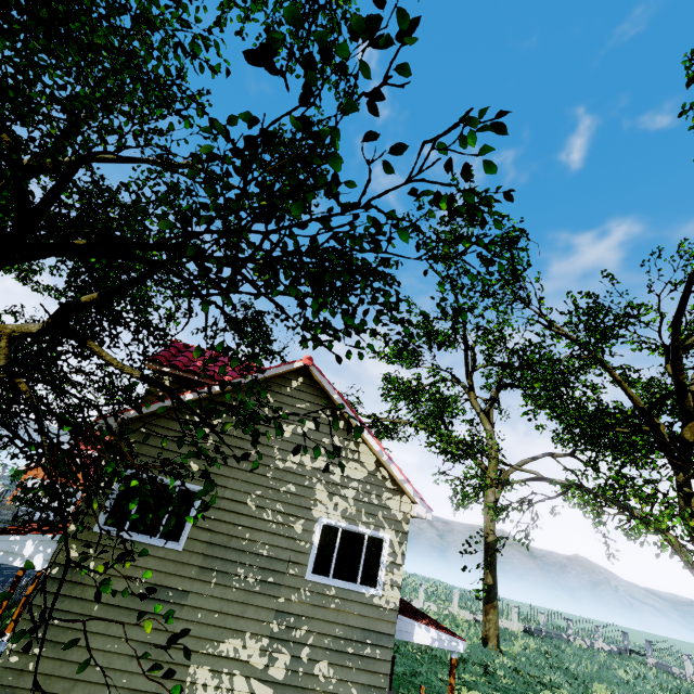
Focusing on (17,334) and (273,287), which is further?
(17,334)

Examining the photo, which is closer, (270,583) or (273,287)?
(273,287)

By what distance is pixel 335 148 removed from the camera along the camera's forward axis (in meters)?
1.84

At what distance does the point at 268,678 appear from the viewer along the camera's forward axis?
7613 millimetres

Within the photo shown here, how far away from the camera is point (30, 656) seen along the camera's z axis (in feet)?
22.5

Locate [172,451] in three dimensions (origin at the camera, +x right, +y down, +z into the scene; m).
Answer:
(-4.45, 2.67, 8.87)

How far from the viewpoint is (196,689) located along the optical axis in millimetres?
7270

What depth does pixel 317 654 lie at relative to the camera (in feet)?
26.2

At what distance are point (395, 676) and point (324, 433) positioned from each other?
1357 centimetres

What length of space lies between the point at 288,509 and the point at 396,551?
10.1 ft

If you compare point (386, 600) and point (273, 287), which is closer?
point (273, 287)

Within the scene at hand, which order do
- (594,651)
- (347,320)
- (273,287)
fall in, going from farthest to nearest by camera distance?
(594,651), (347,320), (273,287)

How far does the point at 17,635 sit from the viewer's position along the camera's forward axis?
2.48 meters

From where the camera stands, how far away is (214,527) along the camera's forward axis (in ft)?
27.7

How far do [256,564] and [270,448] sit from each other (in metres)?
2.71

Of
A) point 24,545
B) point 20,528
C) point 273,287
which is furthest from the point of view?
point 20,528

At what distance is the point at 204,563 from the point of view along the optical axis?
8.12m

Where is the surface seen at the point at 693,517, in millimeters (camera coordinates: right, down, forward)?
(13822, 6814, 13844)

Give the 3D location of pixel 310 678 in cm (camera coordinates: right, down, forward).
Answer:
(-82, 745, 780)

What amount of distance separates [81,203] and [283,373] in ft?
23.6

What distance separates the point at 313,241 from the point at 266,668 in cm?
950

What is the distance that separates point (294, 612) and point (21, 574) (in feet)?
26.3

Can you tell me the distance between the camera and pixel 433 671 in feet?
56.7
